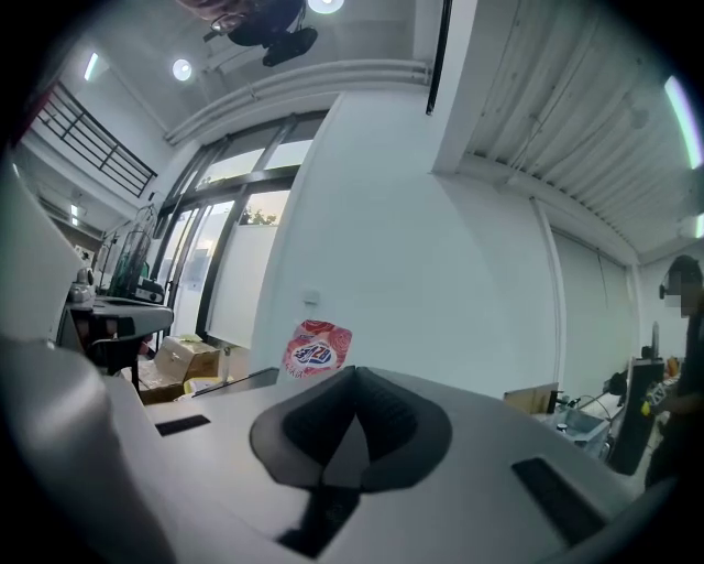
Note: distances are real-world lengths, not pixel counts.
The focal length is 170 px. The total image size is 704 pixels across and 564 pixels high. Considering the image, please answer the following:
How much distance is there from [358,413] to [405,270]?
1.026m

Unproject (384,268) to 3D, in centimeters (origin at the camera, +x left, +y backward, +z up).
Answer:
(-19.1, -107.3, 11.3)

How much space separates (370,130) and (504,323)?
86.74 inches

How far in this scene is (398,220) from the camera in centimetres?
114.3

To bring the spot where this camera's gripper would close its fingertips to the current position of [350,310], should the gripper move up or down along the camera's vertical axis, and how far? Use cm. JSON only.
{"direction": "down", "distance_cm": 9.9}

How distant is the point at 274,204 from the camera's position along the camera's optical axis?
175.7 centimetres

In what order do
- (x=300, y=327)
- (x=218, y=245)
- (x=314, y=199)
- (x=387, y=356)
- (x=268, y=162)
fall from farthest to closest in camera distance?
(x=268, y=162), (x=218, y=245), (x=314, y=199), (x=387, y=356), (x=300, y=327)

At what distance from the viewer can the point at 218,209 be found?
1885mm

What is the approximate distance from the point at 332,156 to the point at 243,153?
2.144m

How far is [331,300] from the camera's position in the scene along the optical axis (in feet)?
3.473

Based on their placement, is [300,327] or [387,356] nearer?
[300,327]

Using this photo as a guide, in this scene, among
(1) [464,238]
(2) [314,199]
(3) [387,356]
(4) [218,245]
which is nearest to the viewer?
(3) [387,356]

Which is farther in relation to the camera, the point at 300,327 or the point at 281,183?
the point at 281,183

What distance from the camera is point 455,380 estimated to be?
2.849 ft

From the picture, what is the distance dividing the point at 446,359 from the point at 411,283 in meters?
0.522

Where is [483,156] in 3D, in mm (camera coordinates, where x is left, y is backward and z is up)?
(-1253, -1146, 1256)

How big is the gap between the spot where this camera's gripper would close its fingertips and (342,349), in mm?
487

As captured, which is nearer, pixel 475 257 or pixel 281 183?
pixel 475 257

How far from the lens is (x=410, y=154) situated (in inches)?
51.11

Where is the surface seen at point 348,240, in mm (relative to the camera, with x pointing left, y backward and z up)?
(48, -1141, 313)

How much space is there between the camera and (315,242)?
3.820 ft

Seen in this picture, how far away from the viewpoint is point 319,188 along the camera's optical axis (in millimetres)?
1282

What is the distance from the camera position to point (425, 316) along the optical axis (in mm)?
980

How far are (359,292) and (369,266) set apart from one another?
18.7 cm

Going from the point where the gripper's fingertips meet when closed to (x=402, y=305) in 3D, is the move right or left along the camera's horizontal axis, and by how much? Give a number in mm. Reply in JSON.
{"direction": "right", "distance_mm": 298}

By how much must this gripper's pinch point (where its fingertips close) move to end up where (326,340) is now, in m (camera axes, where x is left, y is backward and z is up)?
(0.093, -0.455, -0.139)

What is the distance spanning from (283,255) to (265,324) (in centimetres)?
51.1
